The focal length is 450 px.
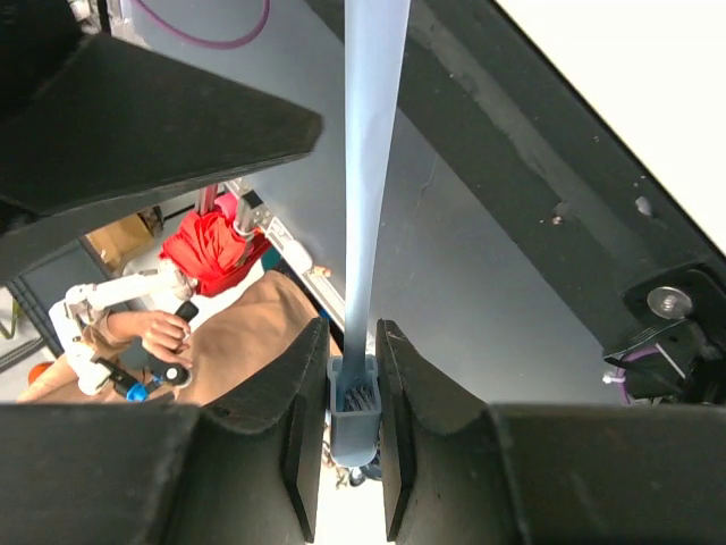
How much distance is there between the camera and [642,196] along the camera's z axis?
12.78 inches

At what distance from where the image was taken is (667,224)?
322 mm

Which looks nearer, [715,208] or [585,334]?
[715,208]

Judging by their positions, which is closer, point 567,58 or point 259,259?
point 567,58

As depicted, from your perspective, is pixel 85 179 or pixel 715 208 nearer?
pixel 85 179

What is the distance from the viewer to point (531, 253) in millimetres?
425

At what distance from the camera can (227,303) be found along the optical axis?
1092 millimetres

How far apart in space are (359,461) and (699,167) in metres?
0.300

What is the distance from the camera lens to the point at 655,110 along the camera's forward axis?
0.290 m

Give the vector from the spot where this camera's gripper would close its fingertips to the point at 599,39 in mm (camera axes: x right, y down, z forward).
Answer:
(161, -172, 142)

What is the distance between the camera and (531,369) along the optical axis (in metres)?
0.512

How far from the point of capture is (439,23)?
36.7cm

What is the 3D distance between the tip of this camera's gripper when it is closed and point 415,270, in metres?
0.428

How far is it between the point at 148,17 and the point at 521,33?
2.169ft

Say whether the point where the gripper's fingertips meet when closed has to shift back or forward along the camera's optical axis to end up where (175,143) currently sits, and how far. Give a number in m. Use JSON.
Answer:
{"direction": "back", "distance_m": 0.029}

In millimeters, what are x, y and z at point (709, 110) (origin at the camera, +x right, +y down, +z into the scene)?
(214, -98, 270)

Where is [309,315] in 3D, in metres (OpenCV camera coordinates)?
(-0.120, 0.103, 1.042)

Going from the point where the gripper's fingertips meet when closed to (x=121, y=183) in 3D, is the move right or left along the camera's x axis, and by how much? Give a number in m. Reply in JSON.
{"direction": "left", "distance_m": 0.058}

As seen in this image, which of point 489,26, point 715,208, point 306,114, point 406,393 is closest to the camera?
point 406,393

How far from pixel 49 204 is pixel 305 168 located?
1.760 ft

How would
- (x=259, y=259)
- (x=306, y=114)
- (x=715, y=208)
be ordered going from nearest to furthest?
(x=306, y=114)
(x=715, y=208)
(x=259, y=259)

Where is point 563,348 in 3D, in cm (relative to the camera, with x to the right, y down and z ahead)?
(20.9, 8.0, 45.9)

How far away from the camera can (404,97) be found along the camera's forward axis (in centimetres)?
43.4

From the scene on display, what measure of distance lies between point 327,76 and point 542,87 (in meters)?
0.254

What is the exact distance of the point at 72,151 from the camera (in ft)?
0.374

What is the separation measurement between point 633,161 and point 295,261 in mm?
557

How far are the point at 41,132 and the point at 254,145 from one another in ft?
0.178
